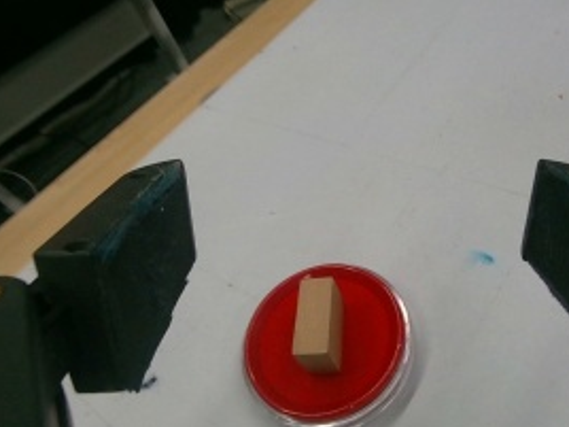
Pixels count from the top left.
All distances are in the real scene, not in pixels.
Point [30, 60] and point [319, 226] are 1551 mm apart.
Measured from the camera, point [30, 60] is 1513 mm away.
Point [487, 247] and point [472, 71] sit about 152 mm from each other.
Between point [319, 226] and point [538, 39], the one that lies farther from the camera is point [538, 39].
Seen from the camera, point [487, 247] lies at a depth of 223 mm.
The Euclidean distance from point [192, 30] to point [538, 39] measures 1662 mm.
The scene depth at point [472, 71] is 314 mm.
